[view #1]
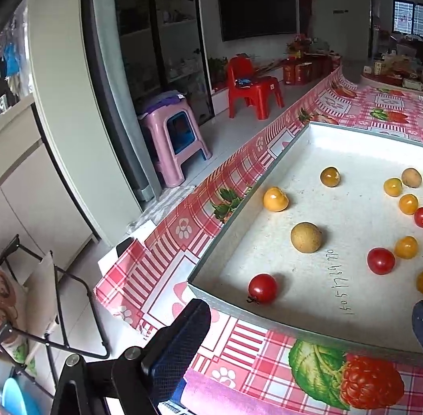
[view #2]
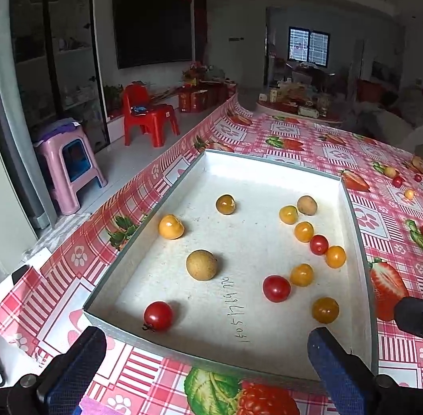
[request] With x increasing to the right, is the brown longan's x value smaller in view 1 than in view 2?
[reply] no
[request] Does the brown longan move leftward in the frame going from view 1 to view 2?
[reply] yes
